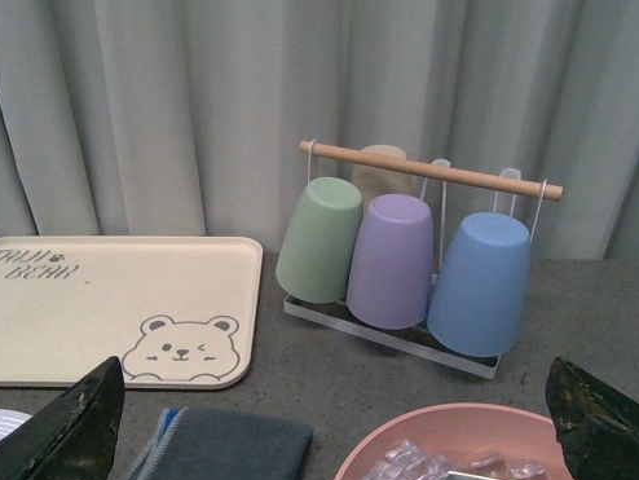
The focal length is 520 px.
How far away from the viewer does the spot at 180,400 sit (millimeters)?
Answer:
455
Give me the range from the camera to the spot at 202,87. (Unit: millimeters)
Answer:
600
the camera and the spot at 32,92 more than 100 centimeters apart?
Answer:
no
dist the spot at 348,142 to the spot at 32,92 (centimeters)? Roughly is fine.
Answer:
37
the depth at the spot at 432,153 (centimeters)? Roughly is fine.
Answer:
65
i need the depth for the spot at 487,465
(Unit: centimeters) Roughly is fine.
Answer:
33
